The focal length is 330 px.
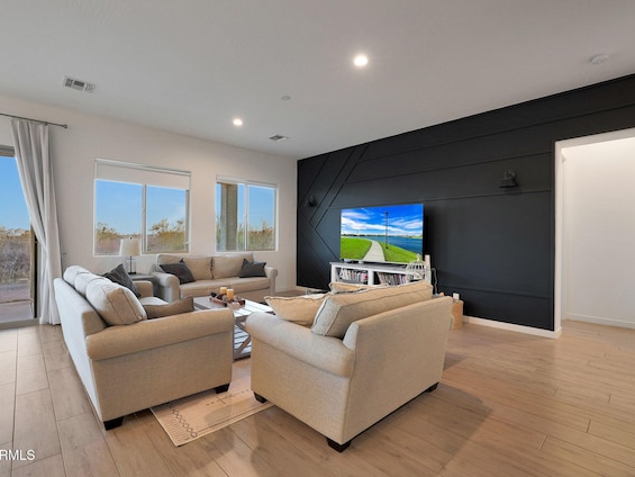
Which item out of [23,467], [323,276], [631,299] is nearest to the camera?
[23,467]

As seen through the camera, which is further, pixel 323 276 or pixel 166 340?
pixel 323 276

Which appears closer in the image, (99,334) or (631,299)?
(99,334)

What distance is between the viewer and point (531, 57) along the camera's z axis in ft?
10.2

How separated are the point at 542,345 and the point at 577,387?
1087mm

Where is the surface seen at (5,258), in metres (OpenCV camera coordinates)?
(-3.92, 0.25, 4.09)

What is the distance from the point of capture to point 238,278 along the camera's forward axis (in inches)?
216

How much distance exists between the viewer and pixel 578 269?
15.9 feet

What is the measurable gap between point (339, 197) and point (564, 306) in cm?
397

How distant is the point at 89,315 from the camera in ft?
6.30

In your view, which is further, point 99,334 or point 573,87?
point 573,87

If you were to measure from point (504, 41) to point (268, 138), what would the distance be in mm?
3763

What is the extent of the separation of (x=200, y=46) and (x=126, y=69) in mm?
962

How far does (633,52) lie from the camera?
9.94 feet

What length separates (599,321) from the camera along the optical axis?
183 inches

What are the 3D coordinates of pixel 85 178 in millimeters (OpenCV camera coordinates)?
(-3266, -847, 4616)

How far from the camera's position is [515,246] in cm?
425

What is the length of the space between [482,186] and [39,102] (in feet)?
19.4

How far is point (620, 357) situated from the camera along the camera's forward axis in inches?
132

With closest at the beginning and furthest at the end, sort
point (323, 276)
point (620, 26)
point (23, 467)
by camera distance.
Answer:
point (23, 467), point (620, 26), point (323, 276)

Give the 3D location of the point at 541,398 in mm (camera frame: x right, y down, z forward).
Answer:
(1659, 1190, 2474)

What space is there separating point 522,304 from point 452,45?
3145mm

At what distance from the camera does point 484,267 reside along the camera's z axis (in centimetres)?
451
